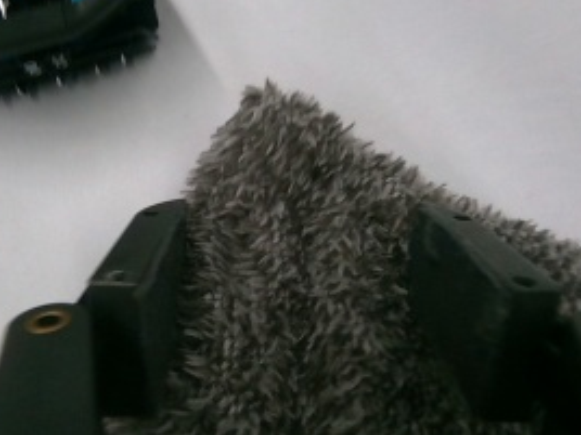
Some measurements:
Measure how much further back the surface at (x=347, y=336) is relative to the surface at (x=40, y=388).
3.3 centimetres
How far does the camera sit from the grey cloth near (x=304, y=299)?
8.6 centimetres
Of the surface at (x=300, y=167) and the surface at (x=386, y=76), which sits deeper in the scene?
The surface at (x=386, y=76)
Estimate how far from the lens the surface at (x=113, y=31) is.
13.0 centimetres
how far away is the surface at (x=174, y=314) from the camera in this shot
8.1 centimetres
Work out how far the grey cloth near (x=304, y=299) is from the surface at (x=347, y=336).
1.0 centimetres
